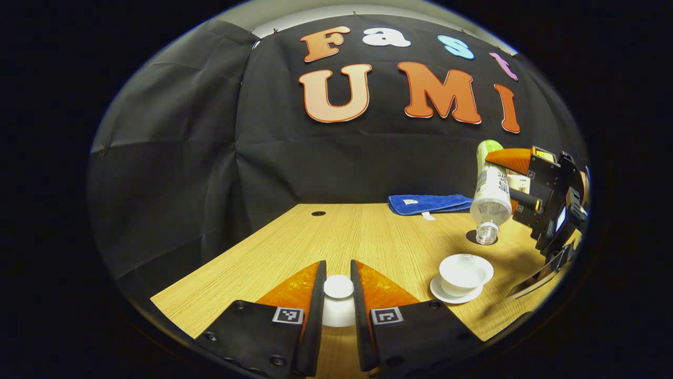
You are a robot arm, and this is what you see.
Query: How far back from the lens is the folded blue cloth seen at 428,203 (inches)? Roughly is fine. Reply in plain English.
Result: The distance from the camera to the folded blue cloth seen at 428,203 is 24 in.
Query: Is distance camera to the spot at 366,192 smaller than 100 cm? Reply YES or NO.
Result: YES.
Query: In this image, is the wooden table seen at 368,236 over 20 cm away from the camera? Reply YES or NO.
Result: YES.
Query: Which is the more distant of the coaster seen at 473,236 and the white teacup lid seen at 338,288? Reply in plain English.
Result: Of the coaster seen at 473,236 and the white teacup lid seen at 338,288, the one farther from the camera is the coaster.
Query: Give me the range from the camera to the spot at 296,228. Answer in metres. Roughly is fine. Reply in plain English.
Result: Along the camera's viewing axis, the spot at 296,228 is 0.51 m out.
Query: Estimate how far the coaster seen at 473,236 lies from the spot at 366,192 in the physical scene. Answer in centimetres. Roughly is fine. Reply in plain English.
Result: The distance separating the spot at 366,192 and the coaster seen at 473,236 is roughly 48 cm.
